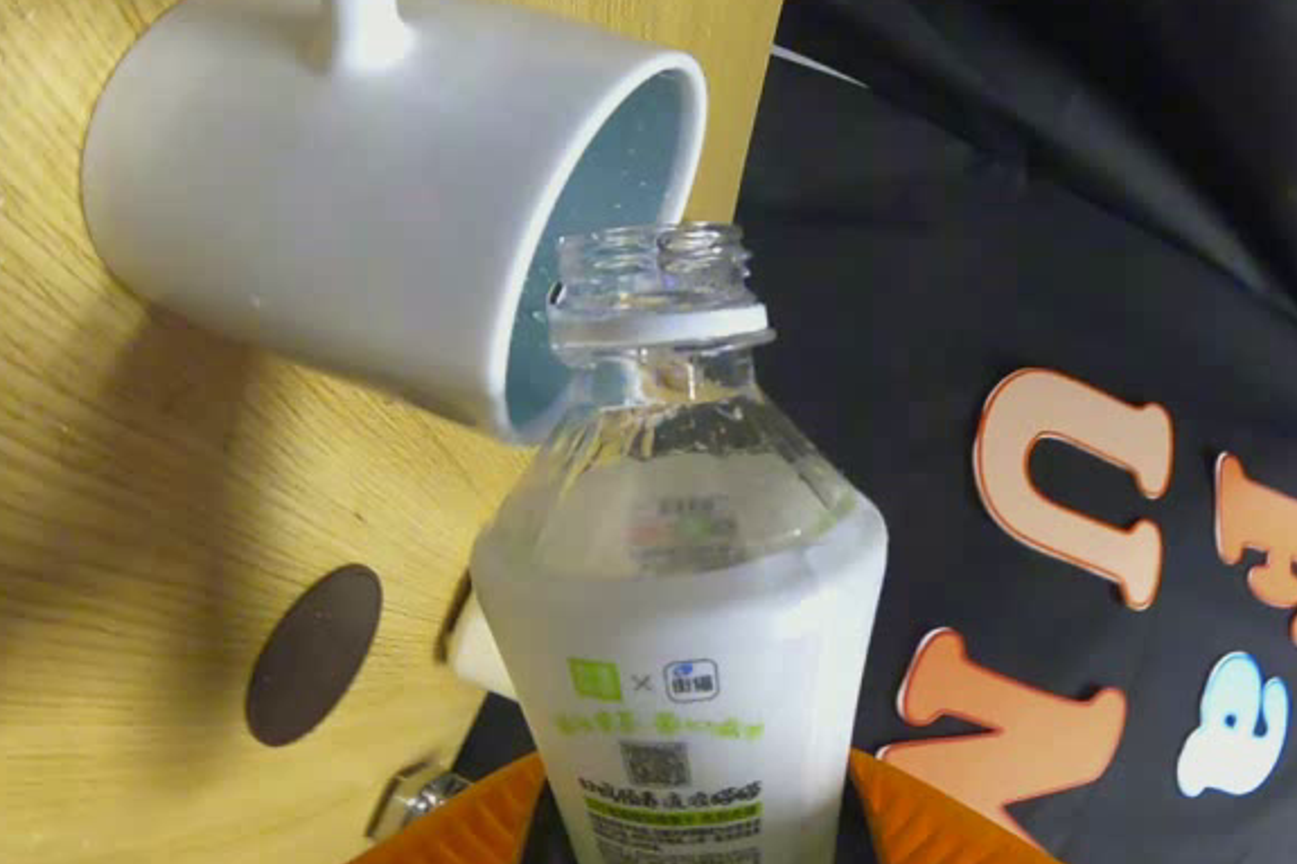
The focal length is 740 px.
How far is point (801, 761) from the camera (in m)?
0.10
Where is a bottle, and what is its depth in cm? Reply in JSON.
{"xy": [677, 551], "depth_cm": 8.4}
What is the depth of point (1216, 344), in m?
0.98
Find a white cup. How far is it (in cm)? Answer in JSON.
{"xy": [357, 140], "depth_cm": 6.8}
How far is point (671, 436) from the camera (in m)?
0.09
